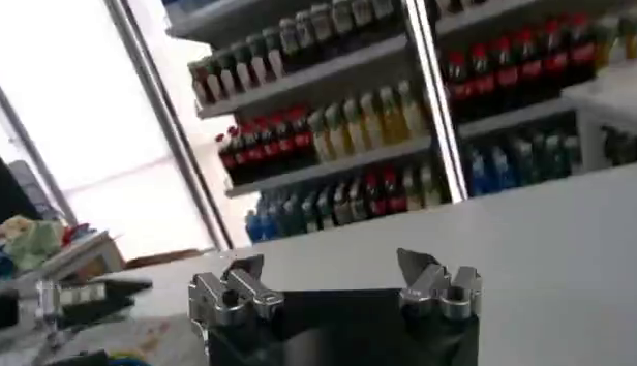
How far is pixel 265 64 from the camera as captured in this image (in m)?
1.349

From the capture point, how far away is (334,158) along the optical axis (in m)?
1.366

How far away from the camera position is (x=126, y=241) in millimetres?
2712

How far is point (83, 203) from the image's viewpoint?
2704mm

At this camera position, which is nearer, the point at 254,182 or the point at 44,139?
the point at 254,182

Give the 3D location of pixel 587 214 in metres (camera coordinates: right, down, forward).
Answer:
(0.320, 0.037, 0.397)

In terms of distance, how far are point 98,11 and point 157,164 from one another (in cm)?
99.0

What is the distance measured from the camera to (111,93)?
7.508 ft

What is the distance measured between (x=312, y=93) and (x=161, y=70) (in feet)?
3.576

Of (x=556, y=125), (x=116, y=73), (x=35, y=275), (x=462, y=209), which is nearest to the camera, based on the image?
(x=462, y=209)

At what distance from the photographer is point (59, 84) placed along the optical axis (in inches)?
93.70

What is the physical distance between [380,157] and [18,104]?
2796 millimetres

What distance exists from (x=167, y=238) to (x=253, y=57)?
1.774 m

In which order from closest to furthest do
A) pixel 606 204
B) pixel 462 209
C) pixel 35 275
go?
pixel 606 204 < pixel 462 209 < pixel 35 275

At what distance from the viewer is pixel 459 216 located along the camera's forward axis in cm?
49.3

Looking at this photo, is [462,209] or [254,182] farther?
[254,182]

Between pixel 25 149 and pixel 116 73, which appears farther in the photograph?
pixel 25 149

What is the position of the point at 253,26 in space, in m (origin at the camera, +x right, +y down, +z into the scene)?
(-0.291, -0.704, 1.551)

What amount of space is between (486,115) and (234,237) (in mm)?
1786

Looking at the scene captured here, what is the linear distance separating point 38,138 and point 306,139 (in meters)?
2.411

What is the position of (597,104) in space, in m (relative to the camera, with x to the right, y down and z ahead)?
(0.643, -0.180, 0.775)

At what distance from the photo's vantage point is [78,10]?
2.154 meters

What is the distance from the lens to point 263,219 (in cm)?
151.7
